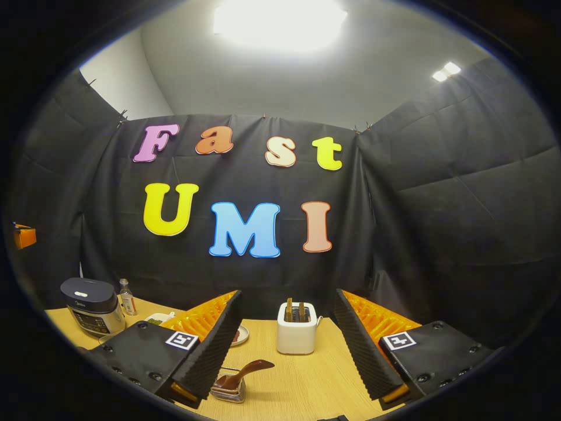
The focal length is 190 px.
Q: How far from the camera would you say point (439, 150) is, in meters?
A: 0.542
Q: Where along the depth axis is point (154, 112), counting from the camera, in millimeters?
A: 2112
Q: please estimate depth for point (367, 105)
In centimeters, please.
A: 221.2
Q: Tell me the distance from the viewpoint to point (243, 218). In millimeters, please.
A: 977
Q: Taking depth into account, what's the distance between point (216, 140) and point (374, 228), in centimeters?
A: 113.1
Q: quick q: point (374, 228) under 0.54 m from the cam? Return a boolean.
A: False
